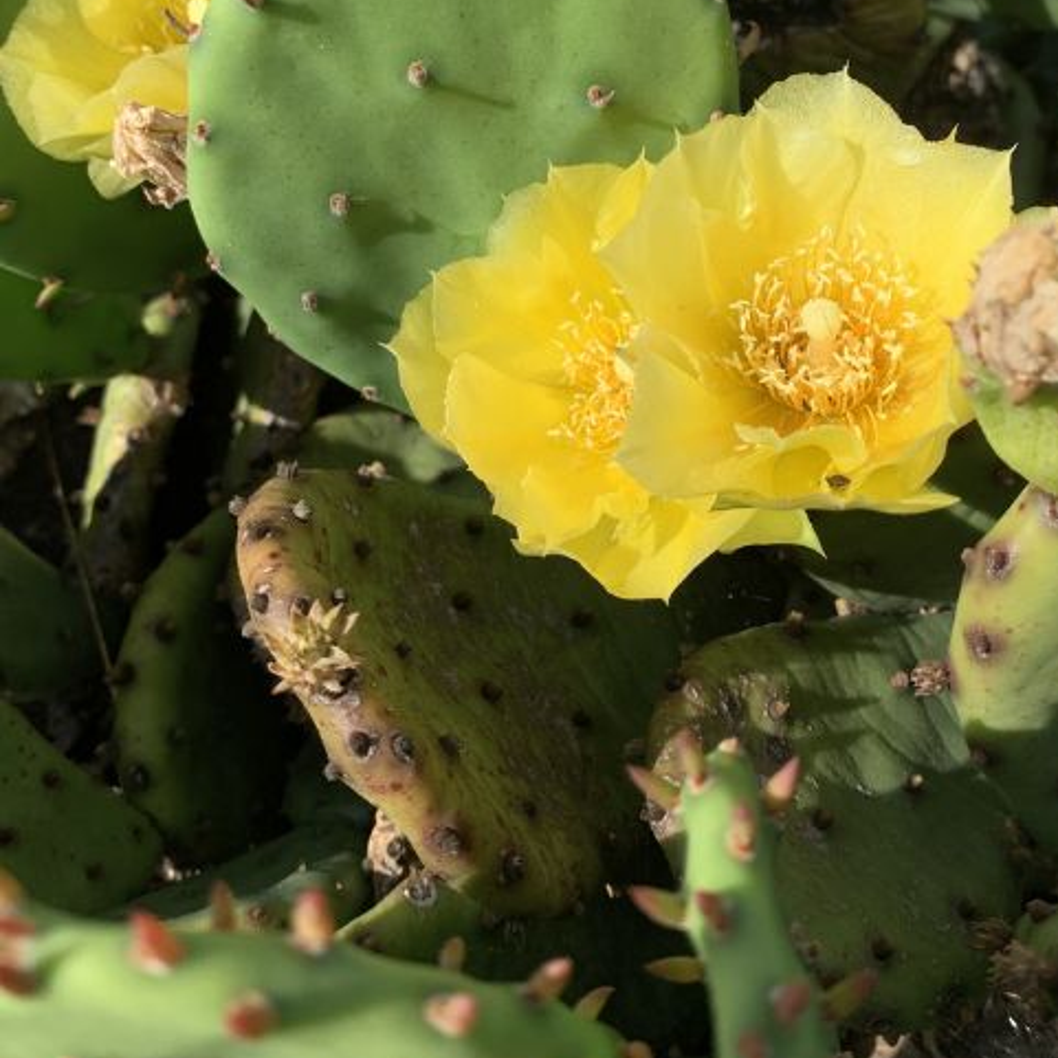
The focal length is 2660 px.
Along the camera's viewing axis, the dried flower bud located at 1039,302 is 42.4 cm out.
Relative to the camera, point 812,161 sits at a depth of 49.4 cm.
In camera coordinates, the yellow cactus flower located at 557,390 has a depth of 50.0 cm.
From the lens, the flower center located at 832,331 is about 48.4 cm away.
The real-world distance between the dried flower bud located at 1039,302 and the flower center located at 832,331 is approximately 6.7 cm.
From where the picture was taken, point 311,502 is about 51.8 cm away.
